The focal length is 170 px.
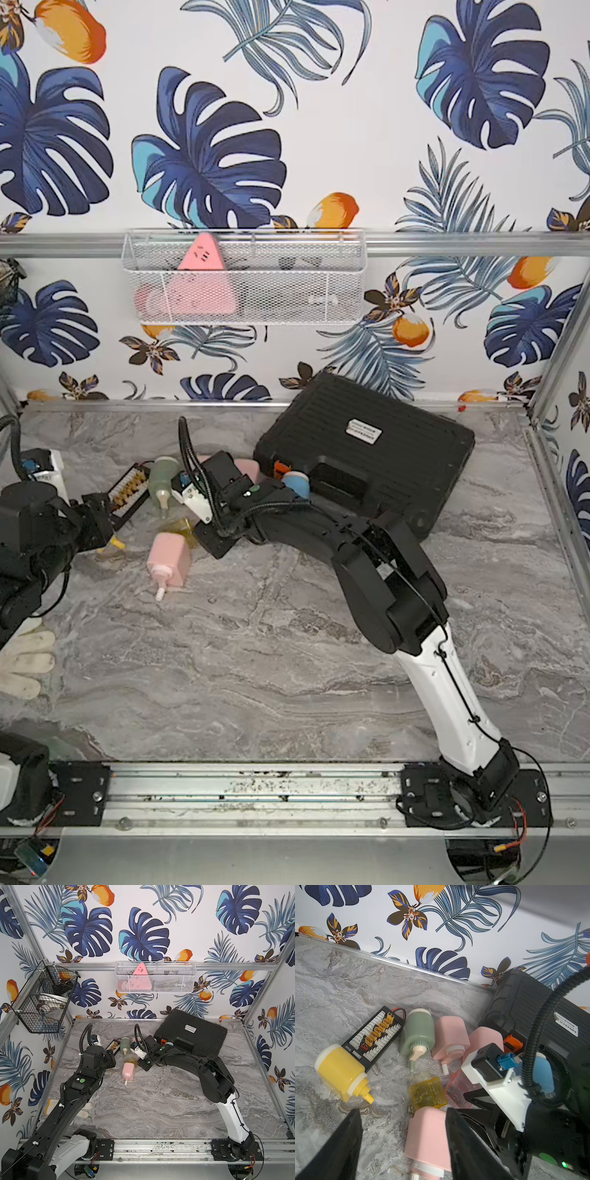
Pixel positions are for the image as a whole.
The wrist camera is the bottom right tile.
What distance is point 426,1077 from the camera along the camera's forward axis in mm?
349

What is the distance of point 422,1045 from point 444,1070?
9.1 centimetres

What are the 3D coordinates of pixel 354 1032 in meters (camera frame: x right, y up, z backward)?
(-0.189, 0.000, -0.323)

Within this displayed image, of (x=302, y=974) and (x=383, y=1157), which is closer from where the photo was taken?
(x=383, y=1157)

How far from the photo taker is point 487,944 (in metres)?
0.517

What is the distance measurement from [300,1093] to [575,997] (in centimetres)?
87.9

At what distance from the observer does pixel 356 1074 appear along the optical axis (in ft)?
0.707

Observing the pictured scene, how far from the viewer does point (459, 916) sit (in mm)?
445

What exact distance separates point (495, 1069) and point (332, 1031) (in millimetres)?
303

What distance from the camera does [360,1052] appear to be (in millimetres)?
294

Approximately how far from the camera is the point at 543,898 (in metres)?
0.438

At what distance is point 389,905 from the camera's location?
1.304ft

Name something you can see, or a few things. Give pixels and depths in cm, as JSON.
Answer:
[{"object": "cream crank", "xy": [419, 1050], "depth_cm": 29.8}, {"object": "black connector board", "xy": [375, 1035], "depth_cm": 31.5}, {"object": "pink plastic pencil sharpener", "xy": [426, 1137], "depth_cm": 22.6}, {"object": "yellow sharpener", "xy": [342, 1075], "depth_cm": 20.7}]

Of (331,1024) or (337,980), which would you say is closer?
(331,1024)

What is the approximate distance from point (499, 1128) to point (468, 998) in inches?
14.47

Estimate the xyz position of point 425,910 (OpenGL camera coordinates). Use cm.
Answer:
(-4.6, 29.9, -42.1)

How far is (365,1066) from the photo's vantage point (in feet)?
0.932

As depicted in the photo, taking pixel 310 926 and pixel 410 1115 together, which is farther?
pixel 310 926
